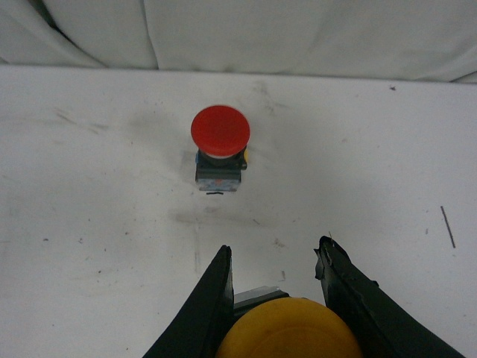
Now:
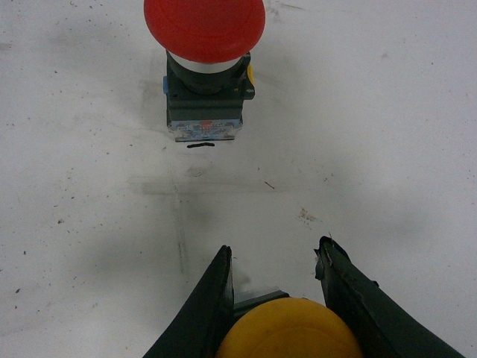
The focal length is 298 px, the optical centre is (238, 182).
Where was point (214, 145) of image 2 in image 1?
[223, 193]
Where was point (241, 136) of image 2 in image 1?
[241, 189]
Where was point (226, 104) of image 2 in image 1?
[231, 171]
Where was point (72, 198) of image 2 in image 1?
[135, 219]
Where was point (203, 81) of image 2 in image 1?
[217, 160]
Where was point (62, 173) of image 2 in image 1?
[130, 204]
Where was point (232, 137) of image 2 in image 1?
[235, 190]
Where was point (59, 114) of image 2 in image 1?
[131, 168]
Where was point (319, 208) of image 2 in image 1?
[287, 239]
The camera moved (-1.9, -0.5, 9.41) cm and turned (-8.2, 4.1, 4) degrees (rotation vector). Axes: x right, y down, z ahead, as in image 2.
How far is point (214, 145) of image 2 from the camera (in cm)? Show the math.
Same point in image 1: (223, 193)
Lens distortion: small
With the camera's turn undone = (223, 193) rotated by (8.2, -4.1, -4) degrees = (201, 152)
Parallax in x = 201 - 214 = -13 px
Pixels from centre = 201 - 238 = -37 px
Depth = (focal length * move right - pixels from centre * move ahead) / parallax = (298 * (-1.9) - (-37) * 9.41) / (-13) = (-566.2 - (-348.17)) / (-13) = -218.03 / (-13) = 16.8 cm
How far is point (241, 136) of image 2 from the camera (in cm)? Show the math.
Same point in image 1: (241, 189)
Lens distortion: small
With the camera's turn undone = (241, 189) rotated by (8.2, -4.1, -4) degrees = (219, 147)
Parallax in x = 219 - 241 = -22 px
Pixels from centre = 219 - 238 = -19 px
Depth = (focal length * move right - pixels from centre * move ahead) / parallax = (298 * (-1.9) - (-19) * 9.41) / (-22) = (-566.2 - (-178.79)) / (-22) = -387.41 / (-22) = 17.6 cm
